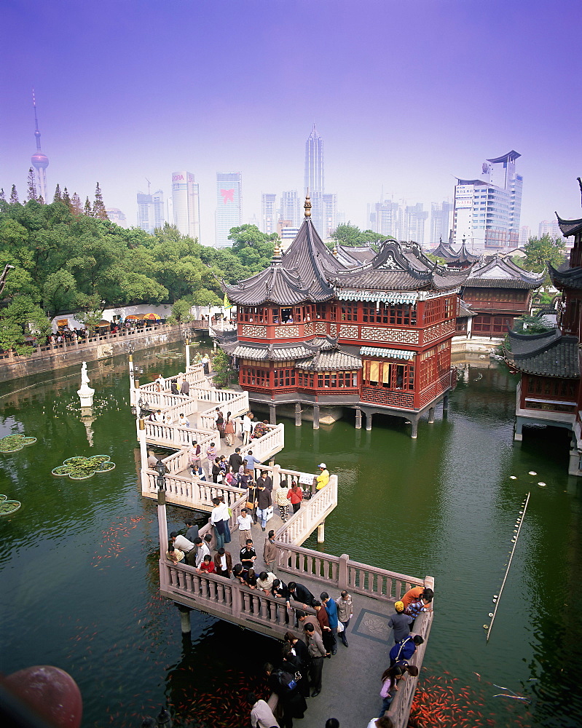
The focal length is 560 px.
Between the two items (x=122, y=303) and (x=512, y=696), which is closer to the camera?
(x=512, y=696)

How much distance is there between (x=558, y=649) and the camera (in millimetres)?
14836

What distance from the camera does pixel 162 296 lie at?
200 ft

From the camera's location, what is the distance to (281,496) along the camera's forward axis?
19062 mm

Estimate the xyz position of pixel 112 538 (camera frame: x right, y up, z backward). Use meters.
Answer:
(-6.43, -6.29, -20.31)

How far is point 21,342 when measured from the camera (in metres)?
43.4

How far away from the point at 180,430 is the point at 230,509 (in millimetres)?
8095

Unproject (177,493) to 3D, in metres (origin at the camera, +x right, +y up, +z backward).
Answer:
(-4.05, -4.61, -20.09)

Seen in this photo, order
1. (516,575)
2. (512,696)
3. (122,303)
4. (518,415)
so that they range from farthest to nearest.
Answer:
(122,303) > (518,415) > (516,575) > (512,696)

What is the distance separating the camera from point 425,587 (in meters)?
12.9

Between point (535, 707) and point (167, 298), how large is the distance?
189ft

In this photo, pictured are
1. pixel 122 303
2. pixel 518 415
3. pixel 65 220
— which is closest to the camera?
pixel 518 415

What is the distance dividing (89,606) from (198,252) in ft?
214

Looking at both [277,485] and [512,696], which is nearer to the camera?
[512,696]

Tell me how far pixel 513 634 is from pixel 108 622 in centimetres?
1121

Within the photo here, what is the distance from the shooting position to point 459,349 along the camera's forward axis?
56.9 m

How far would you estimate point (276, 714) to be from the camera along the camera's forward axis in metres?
10.8

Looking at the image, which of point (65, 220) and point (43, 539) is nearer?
point (43, 539)

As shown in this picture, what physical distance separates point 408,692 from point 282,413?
75.5ft

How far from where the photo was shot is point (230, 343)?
33531 millimetres

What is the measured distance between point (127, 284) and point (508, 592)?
161 ft

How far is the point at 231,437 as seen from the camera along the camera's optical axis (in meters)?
25.0

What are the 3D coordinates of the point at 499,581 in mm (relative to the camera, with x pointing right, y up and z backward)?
(6598, -6886, -17844)
